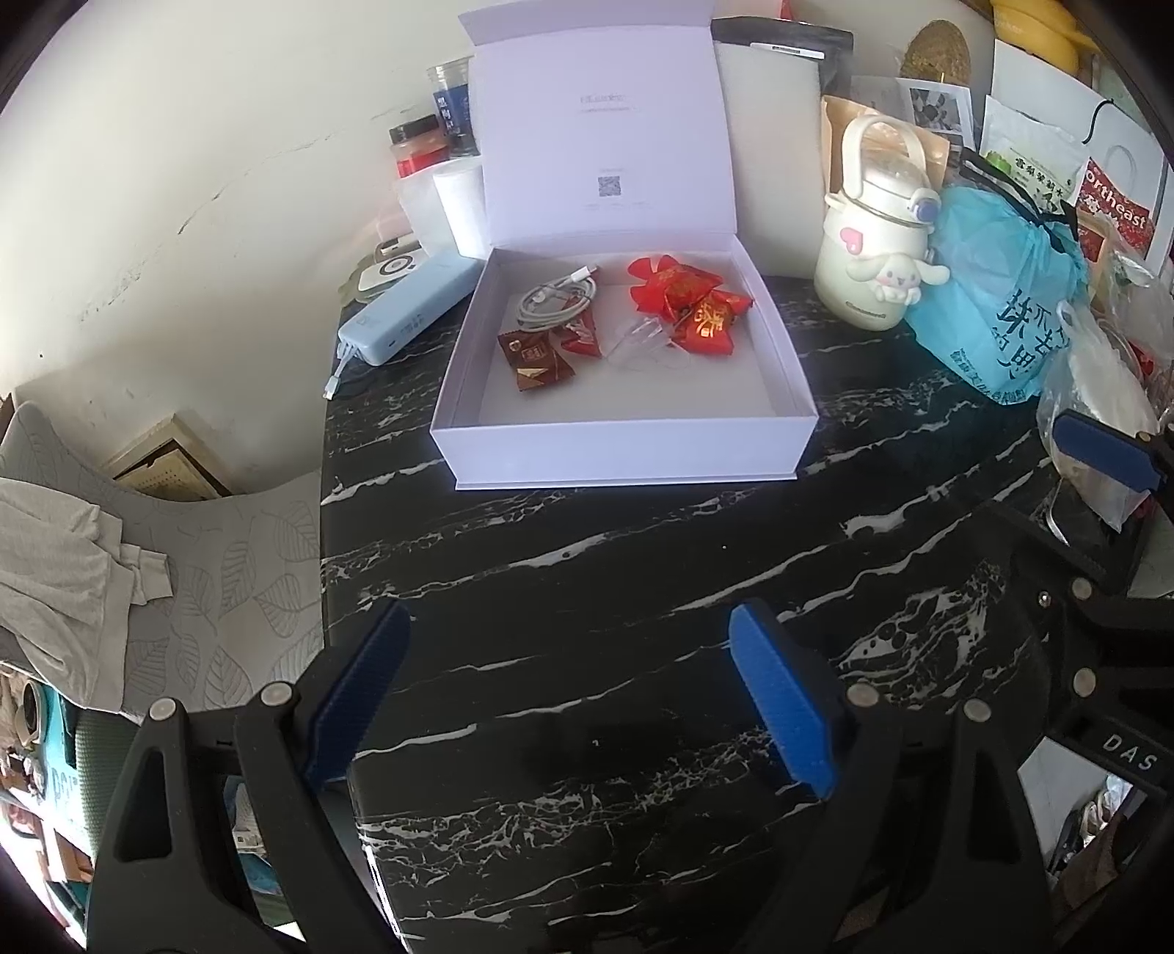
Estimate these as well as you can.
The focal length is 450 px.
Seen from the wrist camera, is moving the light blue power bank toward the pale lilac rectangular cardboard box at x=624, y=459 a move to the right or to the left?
right

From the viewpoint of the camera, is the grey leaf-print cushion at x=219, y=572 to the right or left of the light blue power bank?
left

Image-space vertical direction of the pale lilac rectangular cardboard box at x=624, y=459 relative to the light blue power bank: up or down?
down

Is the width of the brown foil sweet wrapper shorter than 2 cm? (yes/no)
no

